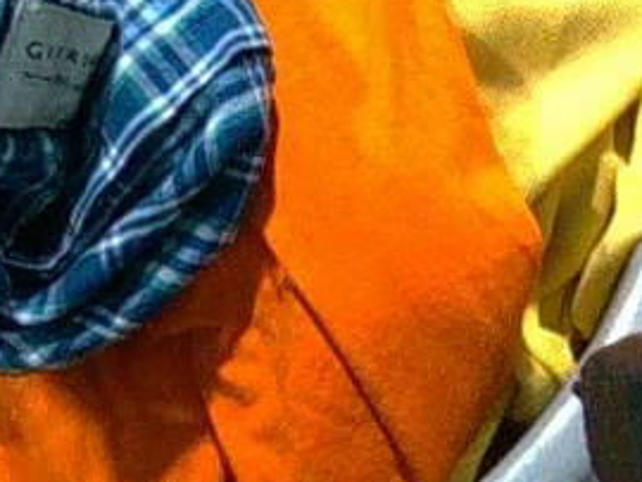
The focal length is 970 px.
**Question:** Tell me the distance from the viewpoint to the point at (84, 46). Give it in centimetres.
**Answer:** about 20.4 cm

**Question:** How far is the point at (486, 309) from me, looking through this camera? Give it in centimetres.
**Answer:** about 22.1 cm

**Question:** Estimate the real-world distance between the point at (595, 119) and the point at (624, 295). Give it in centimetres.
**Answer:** about 4.4 cm

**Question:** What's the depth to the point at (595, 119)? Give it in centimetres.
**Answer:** about 24.0 cm

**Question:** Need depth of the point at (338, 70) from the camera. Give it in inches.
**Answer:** about 8.8 in

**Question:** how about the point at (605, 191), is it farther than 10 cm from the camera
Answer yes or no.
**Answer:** yes

